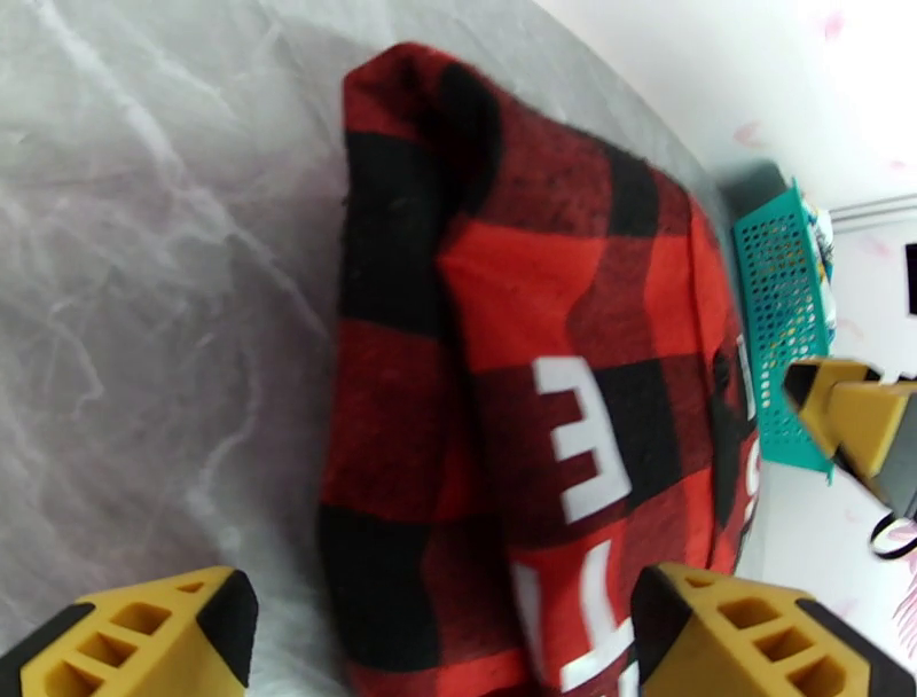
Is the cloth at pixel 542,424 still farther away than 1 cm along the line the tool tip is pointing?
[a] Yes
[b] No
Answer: a
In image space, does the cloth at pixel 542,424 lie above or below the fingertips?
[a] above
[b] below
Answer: a
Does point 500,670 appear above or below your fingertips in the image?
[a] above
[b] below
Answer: b
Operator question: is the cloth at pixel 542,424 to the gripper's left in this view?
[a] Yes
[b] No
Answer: b
